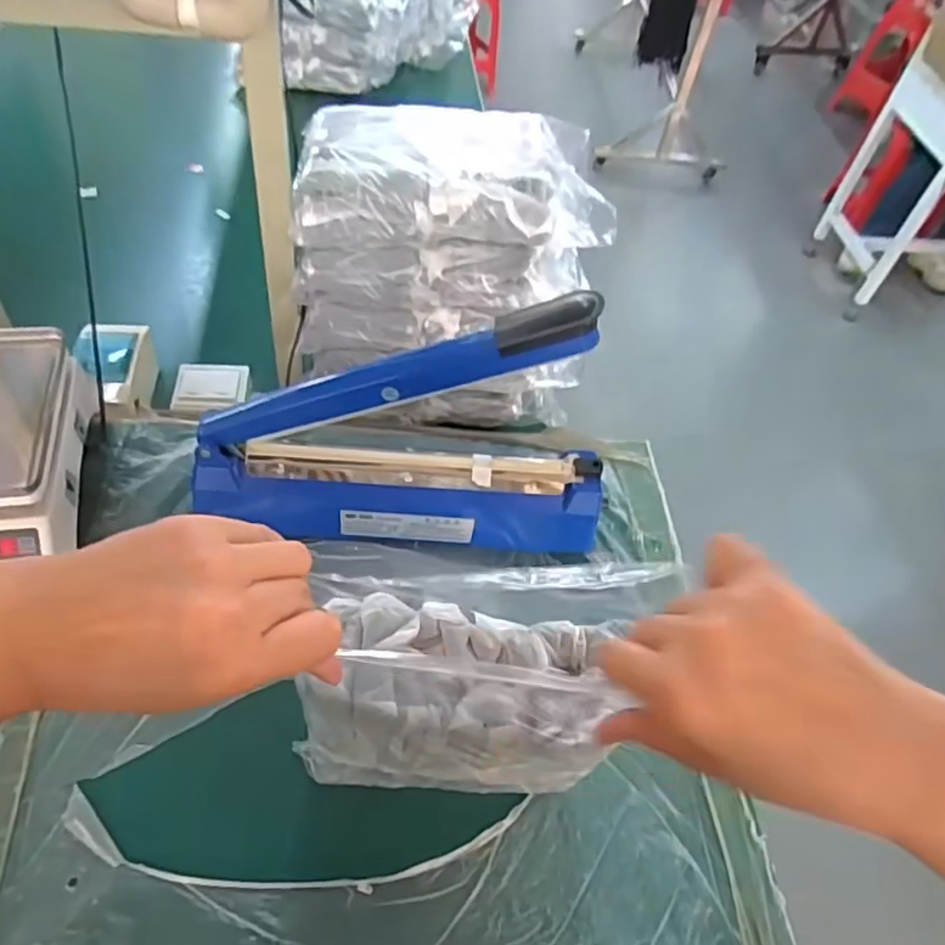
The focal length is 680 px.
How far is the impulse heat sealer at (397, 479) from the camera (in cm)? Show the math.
Edges: (191, 471), (602, 469)
Physical size ~ 36.5 cm
Size in pixels = sqrt((602 - 191)**2 + (471 - 469)**2) = 411 px
Depth = focal length * physical size / size in pixels = 680 * 36.5 / 411 = 60.4 cm
